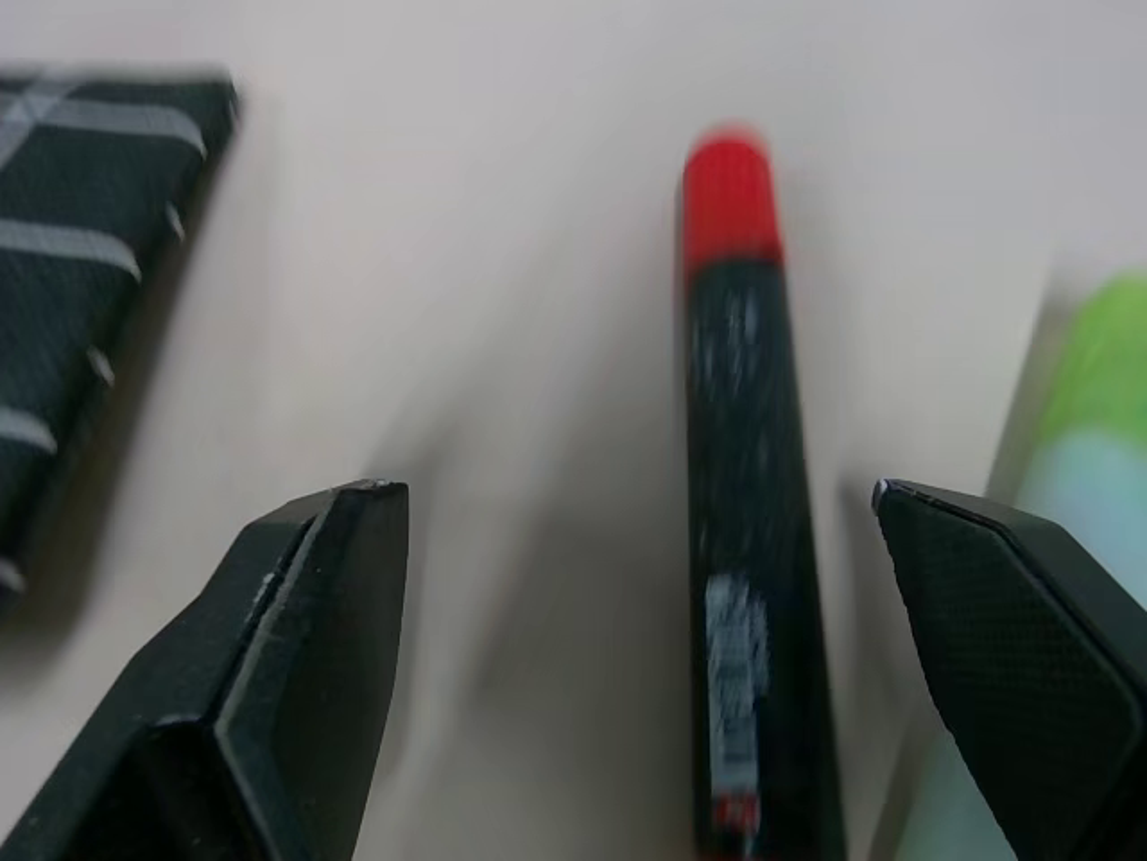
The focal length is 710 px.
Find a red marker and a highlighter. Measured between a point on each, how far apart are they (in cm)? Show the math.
Red marker: pixel (744, 540), depth ≈ 8.9 cm
Highlighter: pixel (1076, 433), depth ≈ 10.7 cm
Offset across the image ≈ 5.7 cm
Depth offset = 10.7 − 8.9 = 1.8 cm
Straight-line distance = √(offset across the image² + depth offset²) = √(5.7² + 1.8²) = 6.0 cm
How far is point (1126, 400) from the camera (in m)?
0.105
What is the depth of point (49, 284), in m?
0.108
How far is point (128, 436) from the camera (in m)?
0.112
